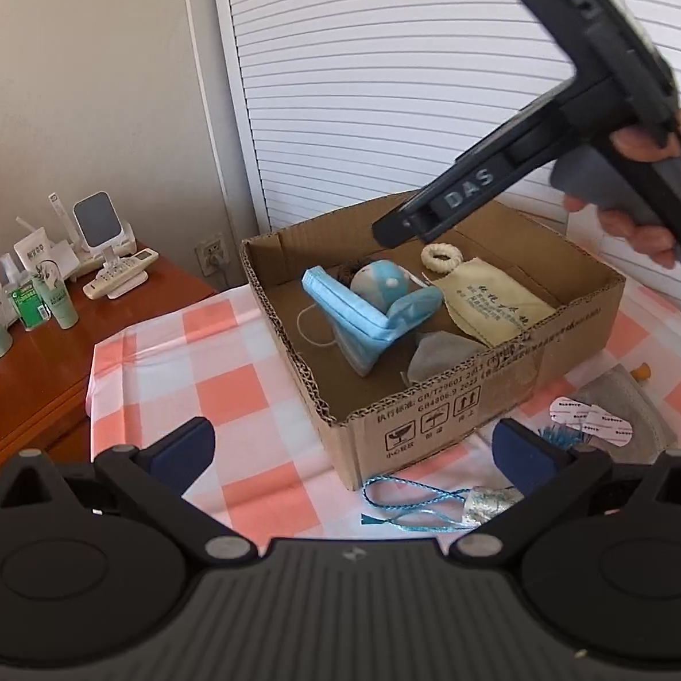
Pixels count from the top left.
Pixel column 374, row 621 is 200 millimeters above the table.
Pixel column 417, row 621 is 199 millimeters above the table.
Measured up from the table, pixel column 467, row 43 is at 222 millimeters.
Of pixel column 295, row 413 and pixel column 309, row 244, pixel column 295, row 413 is lower.
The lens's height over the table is 258 millimeters.
